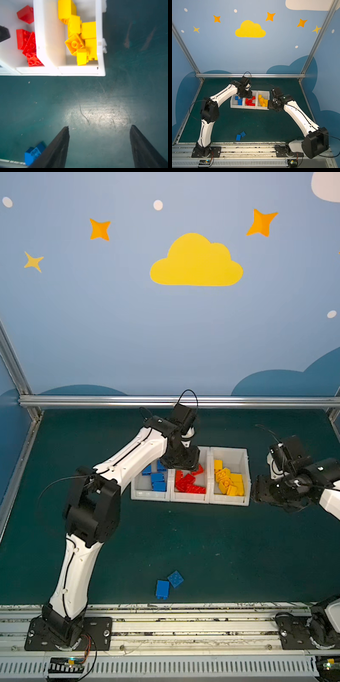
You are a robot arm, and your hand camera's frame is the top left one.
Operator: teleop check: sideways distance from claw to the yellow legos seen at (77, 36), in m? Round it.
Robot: 0.04 meters to the left
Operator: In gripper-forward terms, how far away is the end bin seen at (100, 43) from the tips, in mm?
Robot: 108 millimeters
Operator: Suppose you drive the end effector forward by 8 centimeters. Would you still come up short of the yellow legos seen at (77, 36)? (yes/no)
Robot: yes
